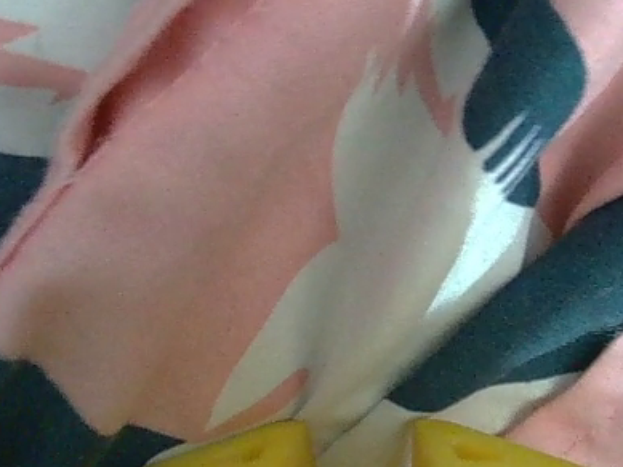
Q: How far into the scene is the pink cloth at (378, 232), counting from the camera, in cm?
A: 8 centimeters from the camera.
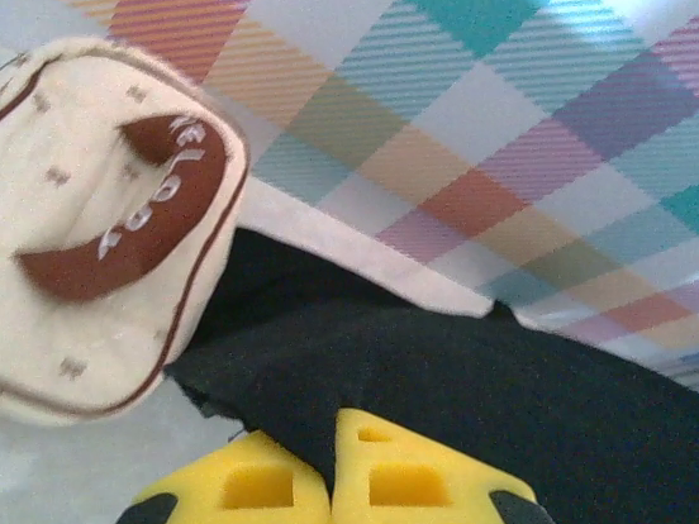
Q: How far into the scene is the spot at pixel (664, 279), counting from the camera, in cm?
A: 64 centimeters from the camera.
